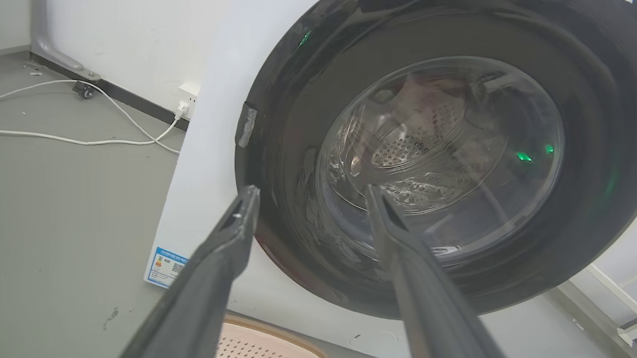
Which of pixel 617,173 or pixel 153,65 is the shorter distance from the camera?
pixel 617,173
What depth would a depth sensor at the camera report for pixel 35,338? No need to be exact.
about 0.42 meters
Can you tell if pixel 515,175 is more than 0.17 meters away from the camera? Answer yes or no.
yes
Between pixel 141,83 and pixel 442,50, which is at greater depth?
pixel 141,83
